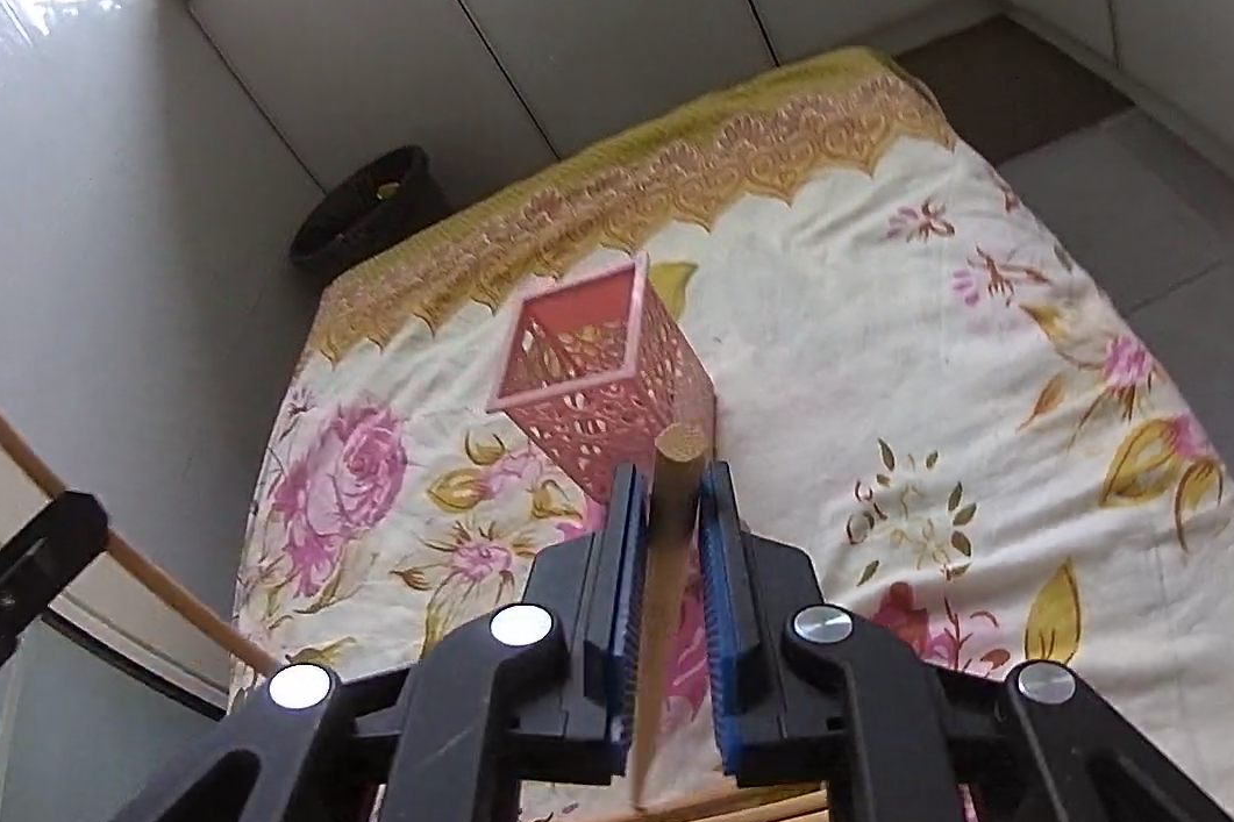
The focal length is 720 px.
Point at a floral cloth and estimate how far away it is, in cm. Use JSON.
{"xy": [940, 412], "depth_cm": 33.3}
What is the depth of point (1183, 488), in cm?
24.2
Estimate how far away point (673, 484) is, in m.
0.11
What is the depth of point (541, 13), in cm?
103.6
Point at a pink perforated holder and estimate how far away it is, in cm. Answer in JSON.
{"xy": [591, 412], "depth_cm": 32.1}
